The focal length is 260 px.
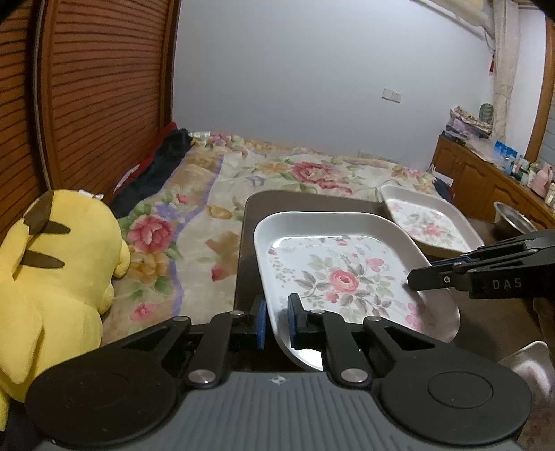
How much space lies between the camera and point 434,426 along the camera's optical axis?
3.6 centimetres

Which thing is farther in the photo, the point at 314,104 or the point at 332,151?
the point at 332,151

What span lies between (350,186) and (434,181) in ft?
2.119

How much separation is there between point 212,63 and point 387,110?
142.7 cm

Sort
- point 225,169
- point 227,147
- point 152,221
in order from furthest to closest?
1. point 227,147
2. point 225,169
3. point 152,221

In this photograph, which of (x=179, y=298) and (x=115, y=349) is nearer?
(x=115, y=349)

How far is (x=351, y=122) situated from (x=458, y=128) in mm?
959

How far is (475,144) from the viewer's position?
1.472 metres

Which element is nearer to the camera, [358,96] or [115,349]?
[115,349]

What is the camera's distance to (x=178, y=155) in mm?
908

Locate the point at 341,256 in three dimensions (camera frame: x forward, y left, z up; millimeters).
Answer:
(217, -52, -13)

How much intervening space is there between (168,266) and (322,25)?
6.316 feet

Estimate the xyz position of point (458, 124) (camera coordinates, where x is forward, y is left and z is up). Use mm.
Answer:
(1649, -1510, 994)

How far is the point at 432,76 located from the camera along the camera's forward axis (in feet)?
5.127

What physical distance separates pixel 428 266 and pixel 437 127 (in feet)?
7.647

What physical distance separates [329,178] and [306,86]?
3.545 feet

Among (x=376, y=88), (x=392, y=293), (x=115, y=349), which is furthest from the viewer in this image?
(x=376, y=88)

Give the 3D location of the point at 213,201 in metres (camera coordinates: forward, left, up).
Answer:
(0.759, 0.202, 0.121)

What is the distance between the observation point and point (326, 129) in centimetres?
190.7

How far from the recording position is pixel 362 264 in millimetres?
214

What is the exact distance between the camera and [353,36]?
142.8 centimetres

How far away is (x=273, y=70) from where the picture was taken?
160.8 cm

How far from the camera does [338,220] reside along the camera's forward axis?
232 millimetres
